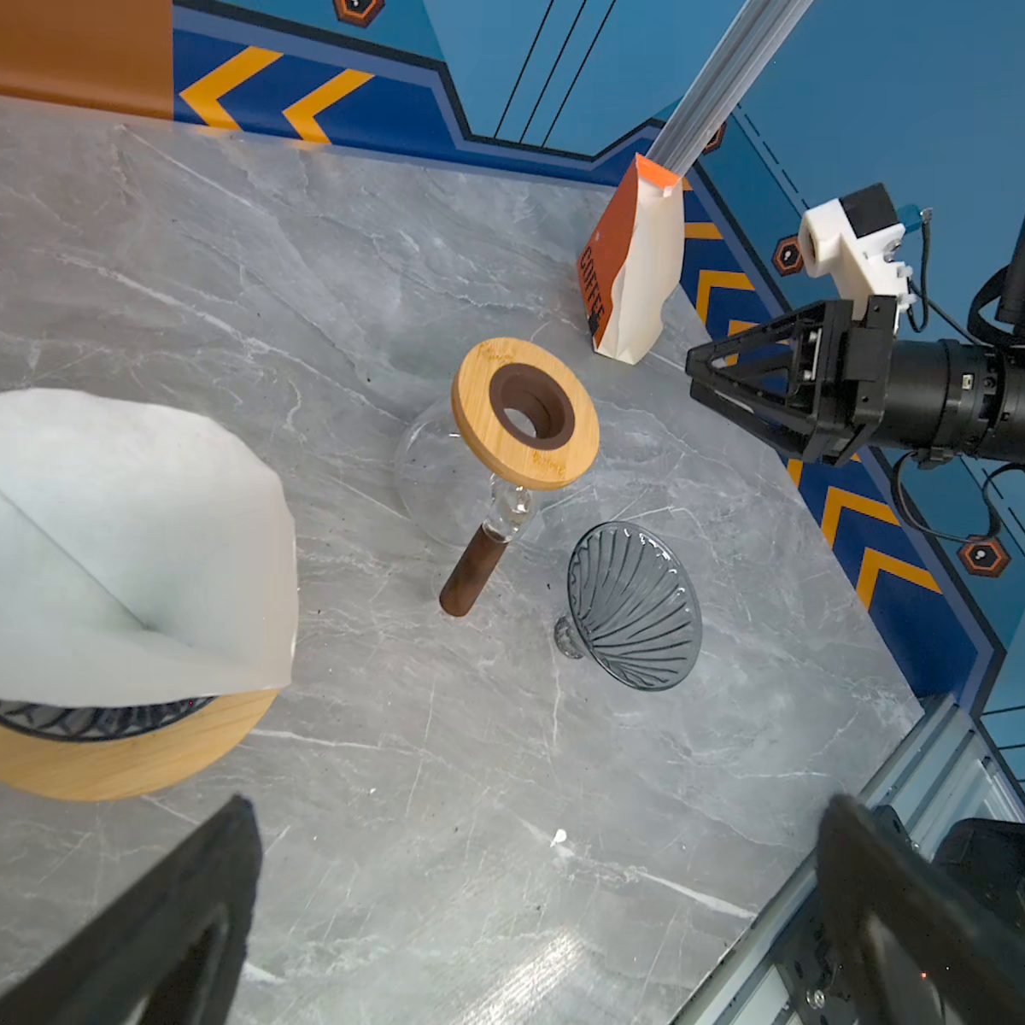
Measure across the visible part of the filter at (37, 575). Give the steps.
True size ≈ 8.0 cm
Opposite edges: (21, 699), (63, 389)
Size in pixels = √((63 - 21)² + (699 - 389)²) = 313 px
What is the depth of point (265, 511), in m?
0.189
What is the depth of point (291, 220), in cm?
48.7
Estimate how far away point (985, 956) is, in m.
0.063
